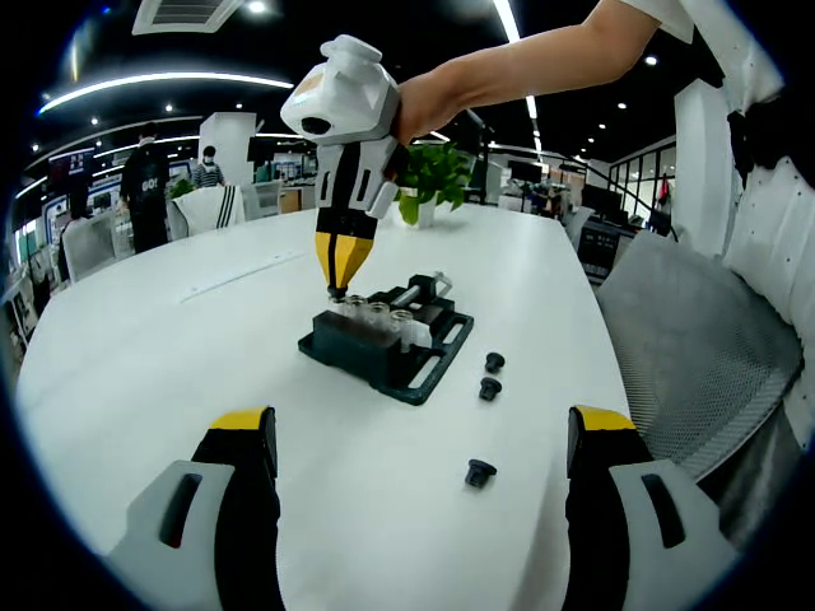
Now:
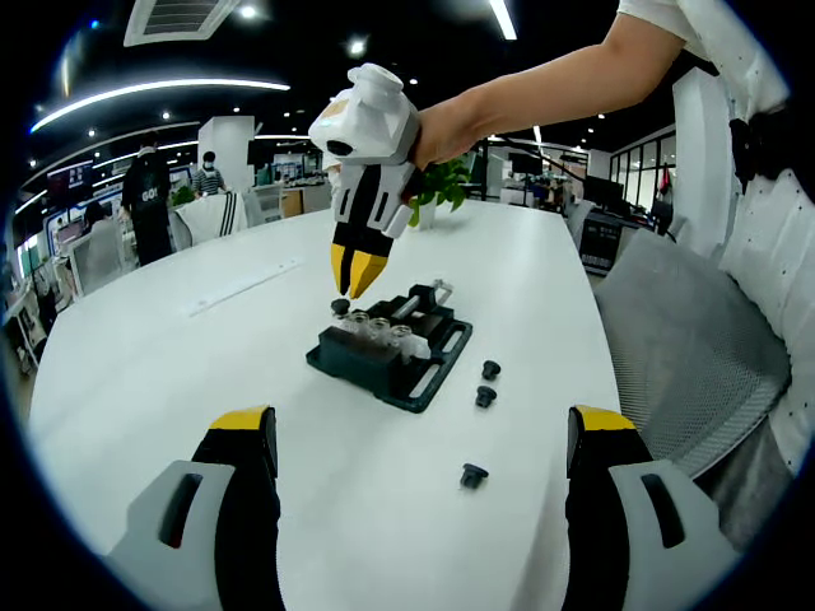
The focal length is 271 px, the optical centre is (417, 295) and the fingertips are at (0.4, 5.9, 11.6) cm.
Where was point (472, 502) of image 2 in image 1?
[478, 500]
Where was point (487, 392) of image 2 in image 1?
[491, 384]
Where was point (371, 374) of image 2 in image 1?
[368, 361]
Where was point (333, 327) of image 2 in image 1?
[328, 311]
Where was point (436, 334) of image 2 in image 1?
[436, 325]
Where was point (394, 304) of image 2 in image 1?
[392, 294]
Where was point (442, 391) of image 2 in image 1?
[443, 383]
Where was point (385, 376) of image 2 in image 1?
[383, 363]
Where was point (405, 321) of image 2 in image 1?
[405, 307]
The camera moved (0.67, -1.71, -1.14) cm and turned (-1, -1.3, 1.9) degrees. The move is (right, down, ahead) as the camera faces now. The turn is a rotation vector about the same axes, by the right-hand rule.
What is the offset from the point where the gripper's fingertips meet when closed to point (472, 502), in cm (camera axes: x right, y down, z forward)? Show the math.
Same point in image 1: (478, 500)
Lens distortion: too large to triangulate
Estimated depth ≈ 13.5 cm
Right of the camera ≈ 3.6 cm
Down from the camera ≈ 13.5 cm
From the fingertips = (right, down, depth) − fingertips = (3.6, 13.5, 13.5) − (0.4, 5.9, 11.6) = (3.2, 7.6, 1.9) cm
Would closing now pinch that exact spot? no
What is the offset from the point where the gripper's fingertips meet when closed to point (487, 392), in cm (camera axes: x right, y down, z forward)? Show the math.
Same point in image 1: (491, 384)
Lens distortion: too large to triangulate
Estimated depth ≈ 21.4 cm
Right of the camera ≈ 6.0 cm
Down from the camera ≈ 8.3 cm
From the fingertips = (right, down, depth) − fingertips = (6.0, 8.3, 21.4) − (0.4, 5.9, 11.6) = (5.6, 2.4, 9.8) cm
Would closing now pinch that exact spot? no
